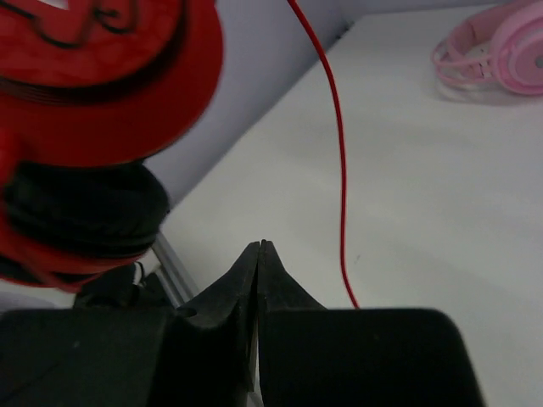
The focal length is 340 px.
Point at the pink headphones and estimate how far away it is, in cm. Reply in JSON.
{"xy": [512, 25], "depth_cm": 37.9}
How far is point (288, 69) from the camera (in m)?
0.827
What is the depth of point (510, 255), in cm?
32.4
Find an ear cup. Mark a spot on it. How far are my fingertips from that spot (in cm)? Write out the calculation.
Where the fingertips would meet: pixel (261, 249), depth ≈ 14.9 cm
Ear cup: pixel (103, 214), depth ≈ 12.5 cm
Ahead = object depth - fingertip depth = 12.5 - 14.9 = -2.4 cm
Right of the fingertips ≈ -5.9 cm
Down from the fingertips ≈ -1.6 cm
Total distance = √(ahead² + right² + down²) = √((-2.4)² + (-5.9)² + (-1.6)²) = 6.6 cm
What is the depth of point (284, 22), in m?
0.779
